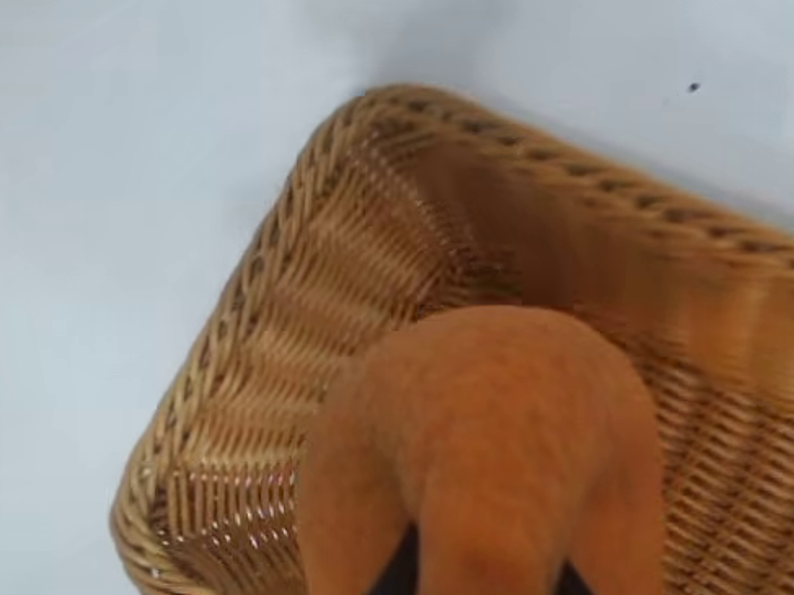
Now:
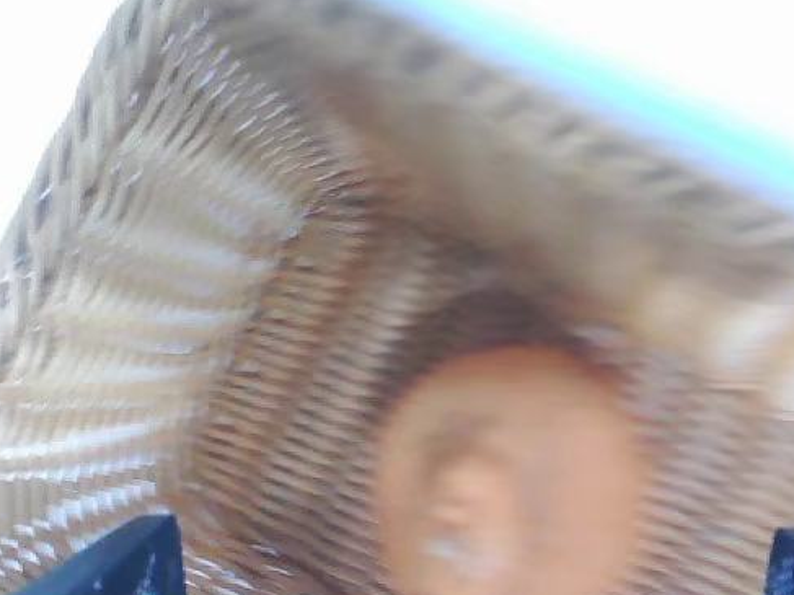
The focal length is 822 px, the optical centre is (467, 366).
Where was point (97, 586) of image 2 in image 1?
on the gripper
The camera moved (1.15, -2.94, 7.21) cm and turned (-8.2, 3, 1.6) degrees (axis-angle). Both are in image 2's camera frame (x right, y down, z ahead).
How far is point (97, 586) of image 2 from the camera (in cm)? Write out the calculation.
In image 1: it moves with the camera, so can't triangulate
Estimated depth ≈ 9.4 cm
